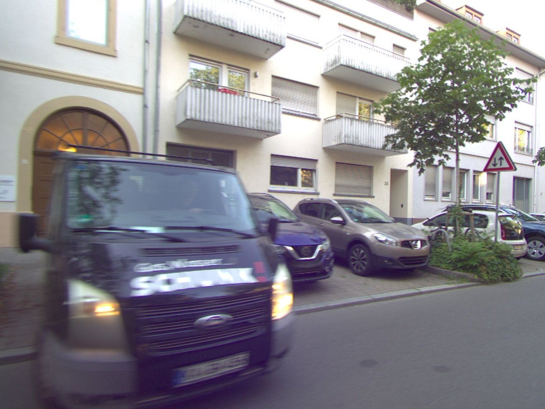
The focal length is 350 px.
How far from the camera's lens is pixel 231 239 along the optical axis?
10.00ft

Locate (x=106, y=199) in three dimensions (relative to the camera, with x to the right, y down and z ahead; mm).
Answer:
(-1838, -55, 3952)

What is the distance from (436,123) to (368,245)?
12.9ft

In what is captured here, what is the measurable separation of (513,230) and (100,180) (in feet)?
35.2

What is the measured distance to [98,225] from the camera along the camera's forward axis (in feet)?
8.81

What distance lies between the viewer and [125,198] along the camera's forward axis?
414cm

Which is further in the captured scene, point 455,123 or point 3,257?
point 455,123

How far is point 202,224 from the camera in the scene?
10.1 ft

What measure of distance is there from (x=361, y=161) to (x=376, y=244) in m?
8.17

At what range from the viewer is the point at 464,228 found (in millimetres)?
10078

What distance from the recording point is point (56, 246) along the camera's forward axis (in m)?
2.52

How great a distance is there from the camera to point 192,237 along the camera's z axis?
2.96 metres

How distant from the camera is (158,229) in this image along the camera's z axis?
3.02 meters

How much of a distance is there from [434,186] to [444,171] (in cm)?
124

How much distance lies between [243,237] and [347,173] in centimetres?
1215

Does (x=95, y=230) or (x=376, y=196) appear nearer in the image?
(x=95, y=230)

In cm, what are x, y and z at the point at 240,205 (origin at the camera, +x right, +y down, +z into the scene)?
(-36, 1, 397)

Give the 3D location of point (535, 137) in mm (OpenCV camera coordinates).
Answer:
(17186, -4206, 22505)

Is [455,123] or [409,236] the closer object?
[409,236]

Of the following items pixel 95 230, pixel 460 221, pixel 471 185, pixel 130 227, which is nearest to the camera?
pixel 95 230

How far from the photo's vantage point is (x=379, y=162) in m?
15.4

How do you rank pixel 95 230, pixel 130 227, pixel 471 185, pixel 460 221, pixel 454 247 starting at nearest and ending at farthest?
pixel 95 230
pixel 130 227
pixel 454 247
pixel 460 221
pixel 471 185

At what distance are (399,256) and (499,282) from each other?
229cm
